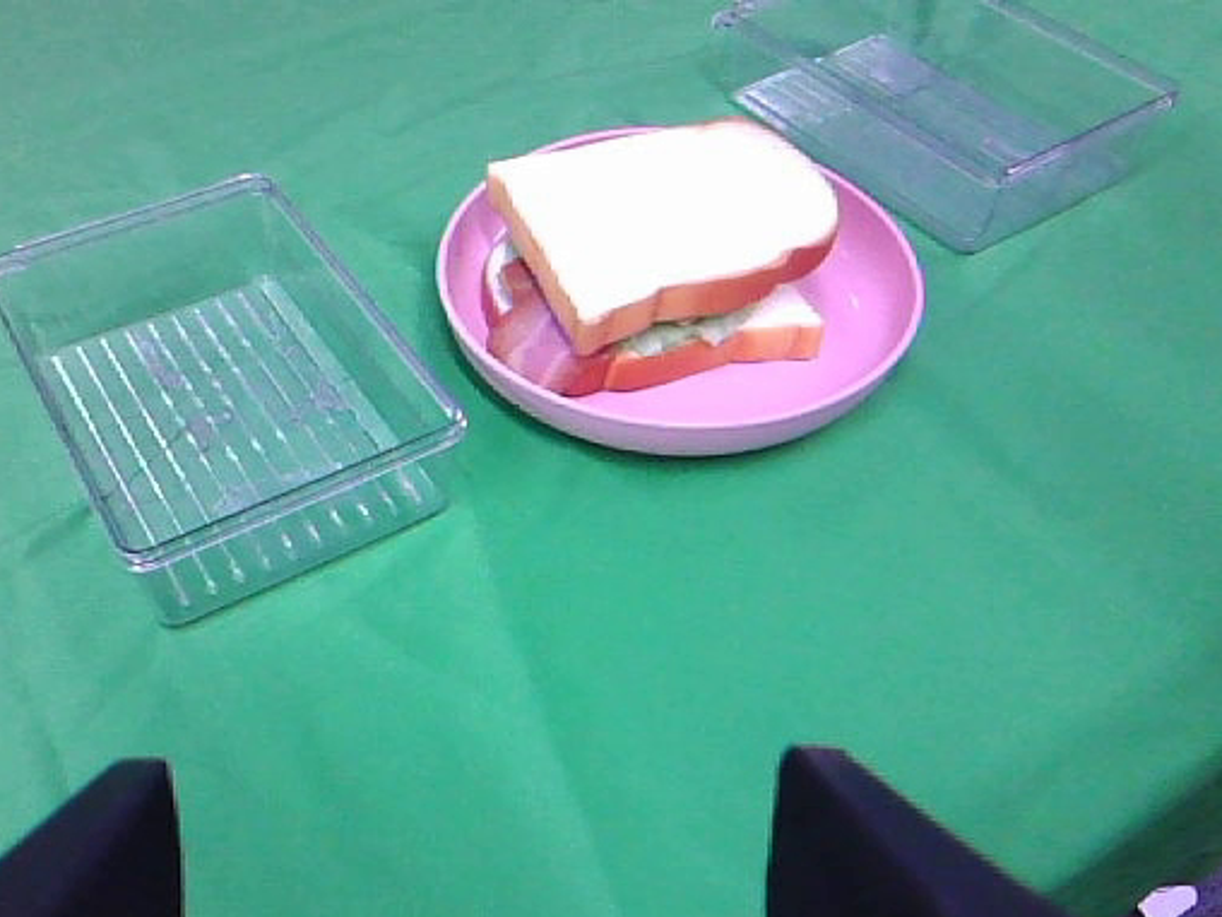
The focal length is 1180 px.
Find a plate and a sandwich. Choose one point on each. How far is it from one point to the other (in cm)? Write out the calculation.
Plate: pixel (867, 287), depth ≈ 53.8 cm
Sandwich: pixel (653, 253), depth ≈ 49.1 cm
Difference across the image ≈ 10.4 cm
Depth difference = 53.8 − 49.1 = 4.7 cm
Total distance = √(difference across the image² + depth difference²) = √(10.4² + 4.7²) = 11.4 cm
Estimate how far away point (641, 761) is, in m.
0.400
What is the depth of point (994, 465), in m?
0.486
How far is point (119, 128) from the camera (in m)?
0.655
